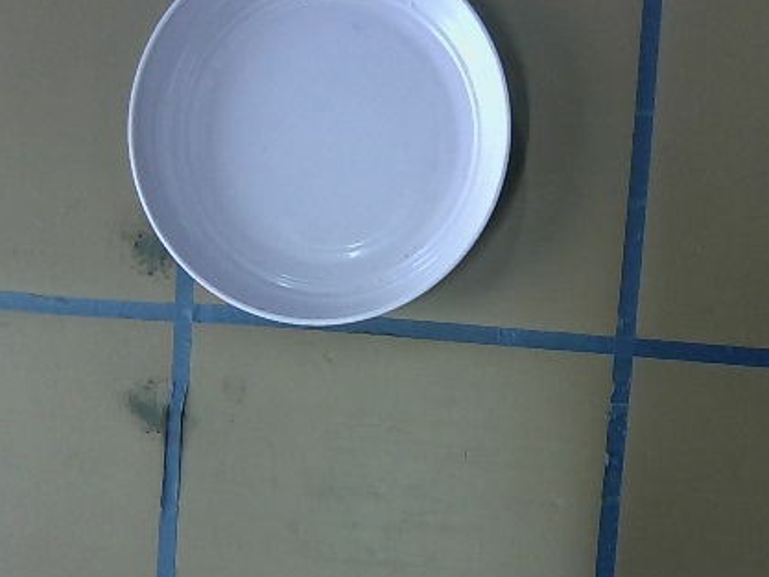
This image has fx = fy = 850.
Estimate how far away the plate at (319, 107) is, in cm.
44.2
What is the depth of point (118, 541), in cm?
47.7
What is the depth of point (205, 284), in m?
0.443
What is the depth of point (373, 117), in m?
0.453
